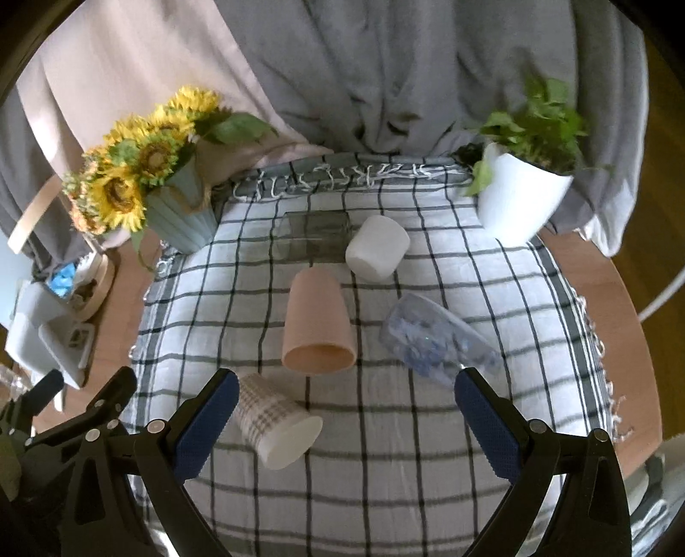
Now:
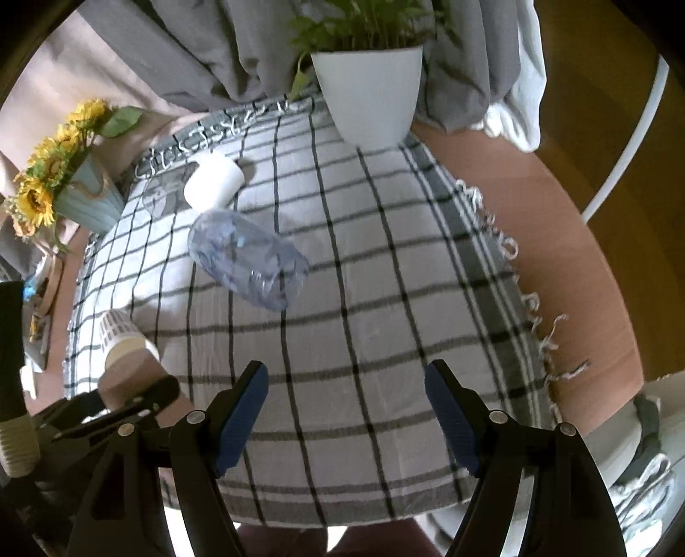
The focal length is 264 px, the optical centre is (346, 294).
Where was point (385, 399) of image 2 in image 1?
hidden
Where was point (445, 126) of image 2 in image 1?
[557, 229]
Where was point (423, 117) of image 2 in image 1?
hidden
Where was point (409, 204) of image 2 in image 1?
[545, 308]
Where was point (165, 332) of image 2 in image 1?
[324, 405]
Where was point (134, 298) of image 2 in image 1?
[262, 355]
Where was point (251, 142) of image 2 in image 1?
[389, 201]
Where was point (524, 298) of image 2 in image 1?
[607, 386]
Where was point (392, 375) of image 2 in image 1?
hidden
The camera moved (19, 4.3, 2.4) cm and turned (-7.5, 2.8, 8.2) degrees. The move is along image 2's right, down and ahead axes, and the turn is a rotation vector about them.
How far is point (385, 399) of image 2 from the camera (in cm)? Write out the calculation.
In image 1: hidden, so can't triangulate
Depth ~ 20.4 cm
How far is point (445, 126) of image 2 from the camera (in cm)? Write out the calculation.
In image 1: (557, 229)
Lens distortion: too large to triangulate
Depth ~ 33.0 cm
